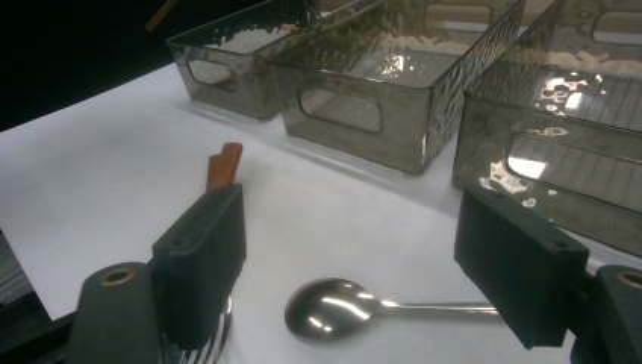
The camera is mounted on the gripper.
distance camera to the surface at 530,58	30.9 cm
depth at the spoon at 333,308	19.0 cm
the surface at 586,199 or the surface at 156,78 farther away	The surface at 156,78
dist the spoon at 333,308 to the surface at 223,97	28.8 cm
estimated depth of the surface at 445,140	28.6 cm
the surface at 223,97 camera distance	38.6 cm
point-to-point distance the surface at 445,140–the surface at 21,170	43.8 cm
